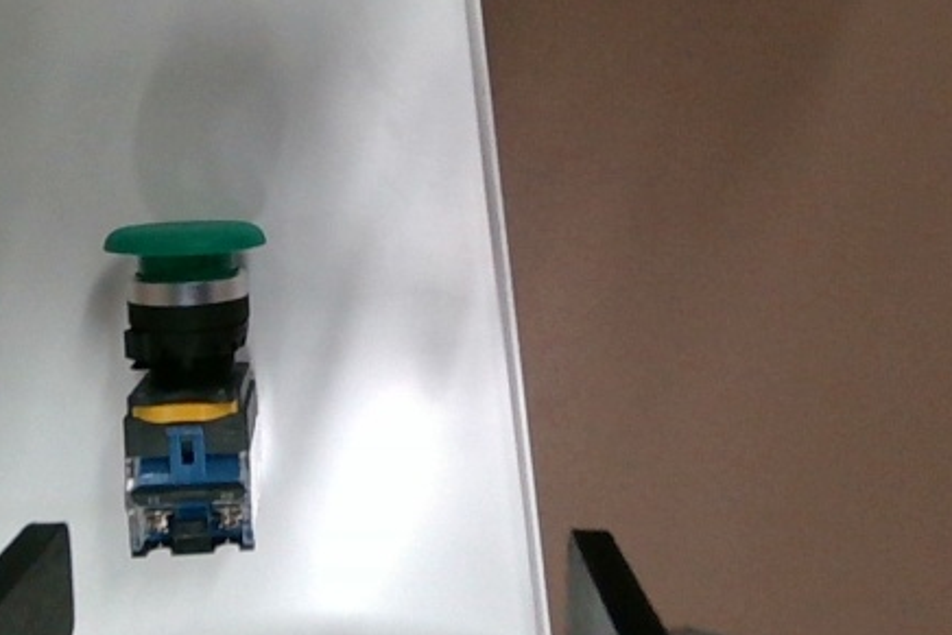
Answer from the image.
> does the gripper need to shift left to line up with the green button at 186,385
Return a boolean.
True
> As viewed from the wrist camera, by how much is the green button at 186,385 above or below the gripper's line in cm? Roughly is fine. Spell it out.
Up two centimetres
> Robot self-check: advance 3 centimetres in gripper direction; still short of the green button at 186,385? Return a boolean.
True
